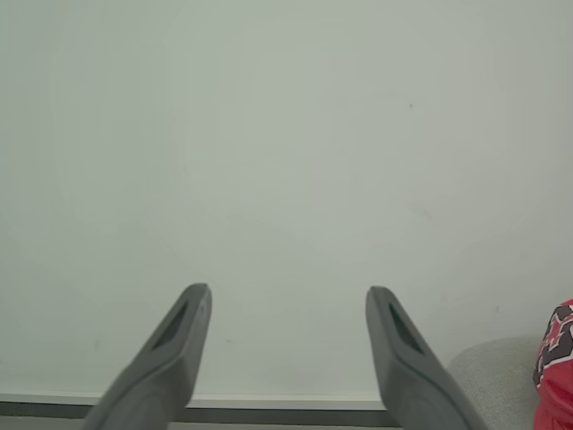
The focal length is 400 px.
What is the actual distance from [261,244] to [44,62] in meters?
0.442

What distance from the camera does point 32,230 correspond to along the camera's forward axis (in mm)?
730

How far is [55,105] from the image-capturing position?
669mm

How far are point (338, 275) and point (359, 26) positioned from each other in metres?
0.370

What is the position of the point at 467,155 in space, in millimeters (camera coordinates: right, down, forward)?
(266, -87, 595)

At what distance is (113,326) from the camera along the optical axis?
757 millimetres

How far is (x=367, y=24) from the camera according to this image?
578mm

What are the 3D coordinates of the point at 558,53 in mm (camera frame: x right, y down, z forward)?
(365, -216, 548)

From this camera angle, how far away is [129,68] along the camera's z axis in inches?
25.13

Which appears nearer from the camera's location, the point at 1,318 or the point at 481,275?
the point at 481,275

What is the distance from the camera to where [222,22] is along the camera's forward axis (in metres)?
0.604

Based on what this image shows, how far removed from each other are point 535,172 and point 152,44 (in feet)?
1.952

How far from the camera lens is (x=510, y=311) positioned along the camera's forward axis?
636 mm

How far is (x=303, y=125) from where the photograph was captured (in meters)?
0.621

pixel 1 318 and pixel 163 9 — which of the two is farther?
pixel 1 318

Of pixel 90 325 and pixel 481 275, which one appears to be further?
pixel 90 325

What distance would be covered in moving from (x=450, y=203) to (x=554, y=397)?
38.2 centimetres

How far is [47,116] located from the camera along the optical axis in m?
0.675

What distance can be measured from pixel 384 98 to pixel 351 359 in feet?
1.455

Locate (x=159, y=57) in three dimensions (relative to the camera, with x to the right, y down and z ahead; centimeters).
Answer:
(-18.9, -23.2, 62.8)

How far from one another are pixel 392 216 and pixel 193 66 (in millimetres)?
376
